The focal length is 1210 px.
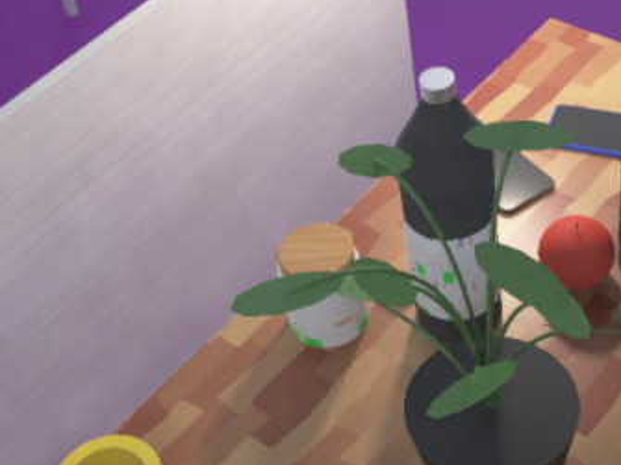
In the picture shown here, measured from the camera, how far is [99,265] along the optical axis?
148.6cm

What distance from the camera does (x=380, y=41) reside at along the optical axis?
5.747 ft

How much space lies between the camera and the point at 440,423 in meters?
1.000

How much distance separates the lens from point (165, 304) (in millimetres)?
1619

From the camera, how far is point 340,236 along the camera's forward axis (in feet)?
3.925

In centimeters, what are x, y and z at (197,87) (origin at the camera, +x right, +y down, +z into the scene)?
(-13.9, -17.8, 149.0)

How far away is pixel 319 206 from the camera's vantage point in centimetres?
180.6

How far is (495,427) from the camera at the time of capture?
99.0 centimetres

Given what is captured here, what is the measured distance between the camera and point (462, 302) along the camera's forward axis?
1.170 metres

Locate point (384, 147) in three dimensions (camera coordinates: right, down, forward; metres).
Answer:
(0.057, -0.065, 0.924)

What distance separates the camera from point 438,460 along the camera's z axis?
38.44 inches
